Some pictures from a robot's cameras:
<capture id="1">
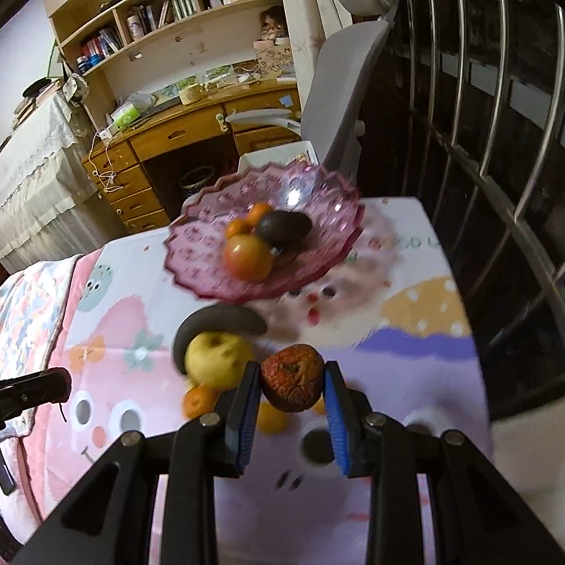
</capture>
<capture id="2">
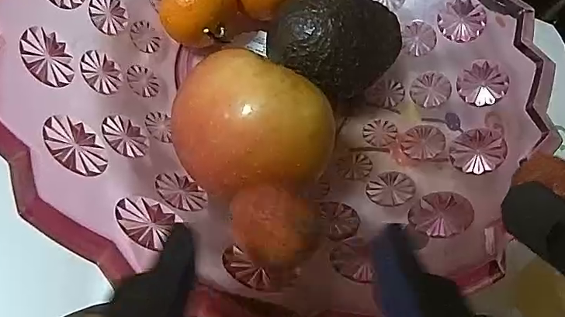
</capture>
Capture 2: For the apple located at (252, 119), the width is 6.4 cm.
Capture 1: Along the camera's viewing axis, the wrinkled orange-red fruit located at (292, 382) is 10.7 cm out.
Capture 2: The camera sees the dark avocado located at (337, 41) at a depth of 21.5 cm.
